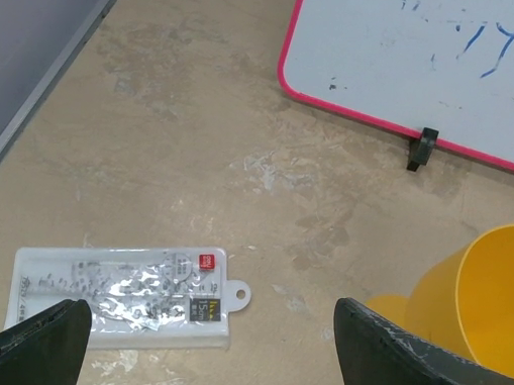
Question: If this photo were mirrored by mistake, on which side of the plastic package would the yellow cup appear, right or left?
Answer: left

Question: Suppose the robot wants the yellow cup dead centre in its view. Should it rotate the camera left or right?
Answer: right

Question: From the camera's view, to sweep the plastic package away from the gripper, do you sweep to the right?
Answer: no

